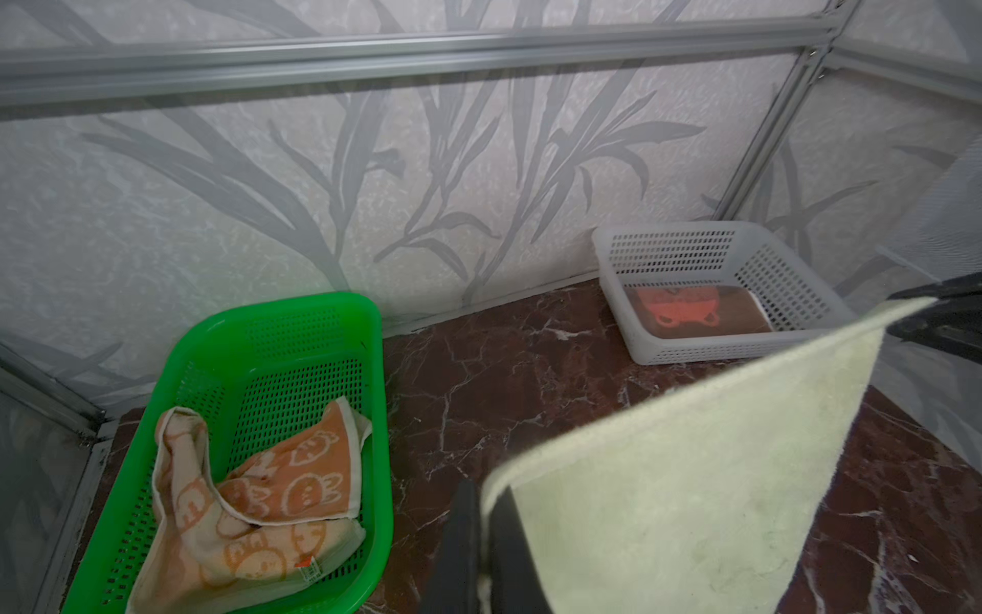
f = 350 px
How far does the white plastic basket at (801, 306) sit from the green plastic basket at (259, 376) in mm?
891 millimetres.
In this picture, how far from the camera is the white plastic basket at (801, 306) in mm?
582 millimetres.
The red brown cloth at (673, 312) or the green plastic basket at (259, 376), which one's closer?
The green plastic basket.
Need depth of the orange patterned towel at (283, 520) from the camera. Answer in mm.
394 millimetres.
